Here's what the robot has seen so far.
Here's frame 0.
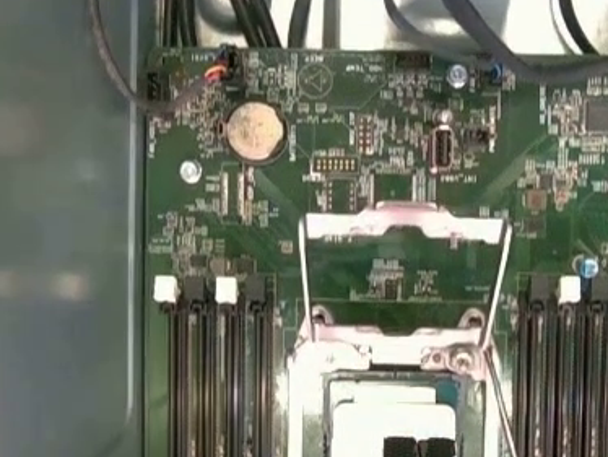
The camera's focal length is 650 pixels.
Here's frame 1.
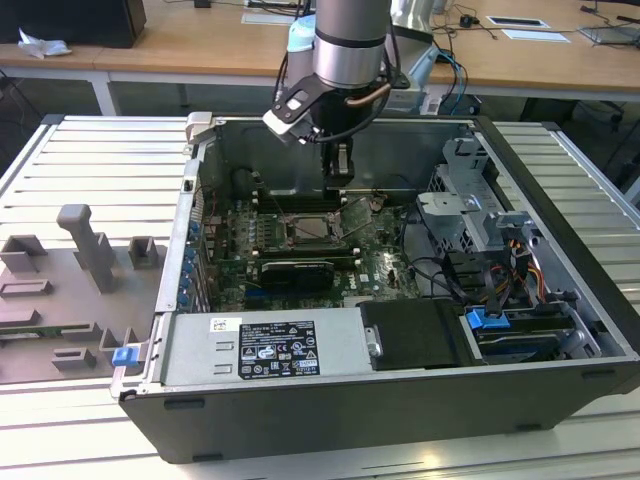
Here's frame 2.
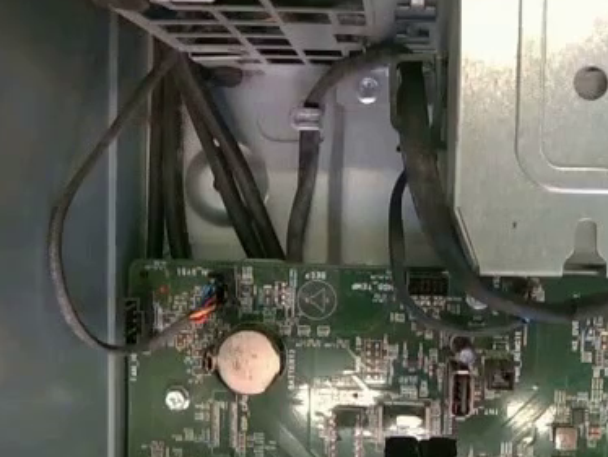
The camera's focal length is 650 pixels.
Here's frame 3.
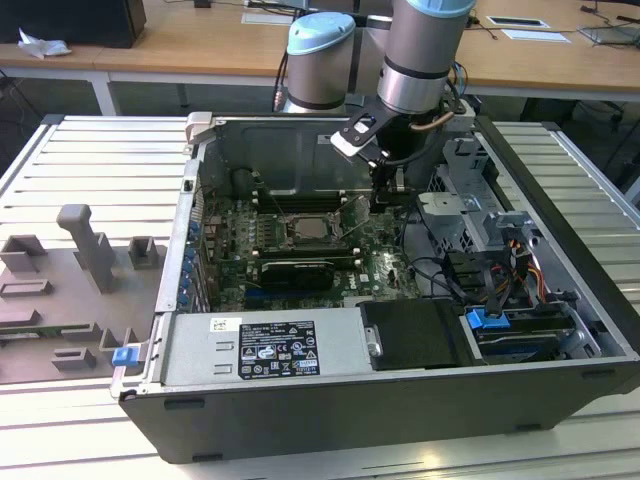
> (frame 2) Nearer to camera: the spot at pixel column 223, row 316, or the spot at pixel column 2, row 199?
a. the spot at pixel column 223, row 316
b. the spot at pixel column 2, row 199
b
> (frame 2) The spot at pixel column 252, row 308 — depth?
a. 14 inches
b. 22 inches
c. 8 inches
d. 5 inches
c
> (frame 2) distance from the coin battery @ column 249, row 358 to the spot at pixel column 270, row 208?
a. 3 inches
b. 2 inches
b
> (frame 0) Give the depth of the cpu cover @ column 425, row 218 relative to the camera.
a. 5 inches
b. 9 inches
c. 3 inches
b
